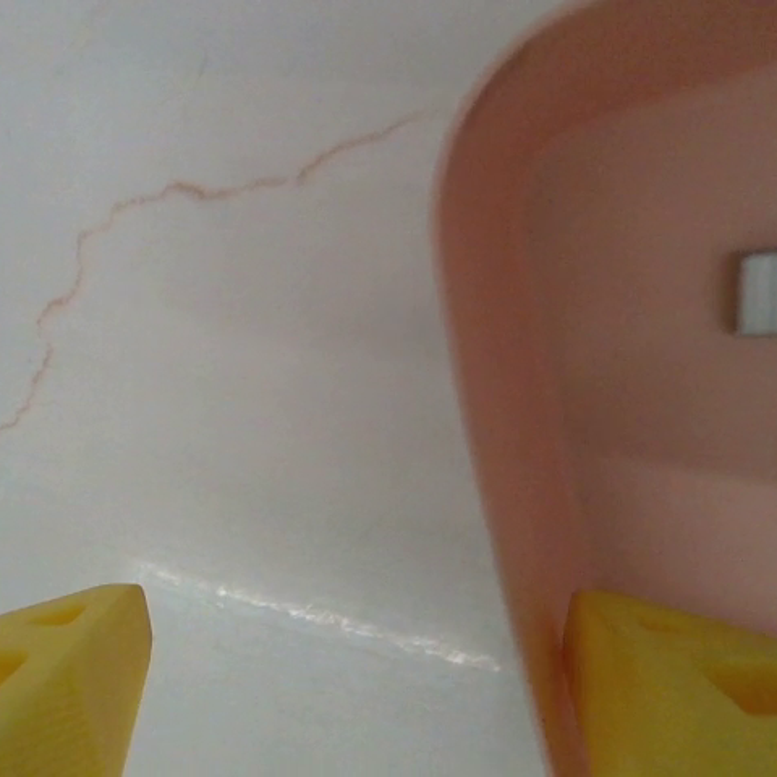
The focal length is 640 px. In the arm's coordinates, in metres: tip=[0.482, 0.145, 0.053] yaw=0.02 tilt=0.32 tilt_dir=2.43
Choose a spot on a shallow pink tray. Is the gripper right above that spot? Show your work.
Shallow pink tray: at (659, 138)
Where the gripper would land: (399, 514)
Offset right in the picture ≈ 0.040 m
Offset up in the picture ≈ 0.069 m
Picture right, in the arm's axes = (cos(yaw), sin(yaw)) = (cos(0.02), sin(0.02)) = (1.000, 0.020)
Picture up, in the arm's axes = (-sin(yaw), cos(yaw)) = (-0.020, 1.000)
Move = offset right * picture right + offset up * picture up = 0.040 * (1.000, 0.020) + 0.069 * (-0.020, 1.000) = (0.039, 0.070) m
New position = tip + move = (0.482, 0.145) + (0.039, 0.070) = (0.521, 0.215) m
Distance to move = sqrt(0.039^2 + 0.070^2) = 0.080 m
Lined up (within 0.02 m)? 0.080 >= 0.02, so no
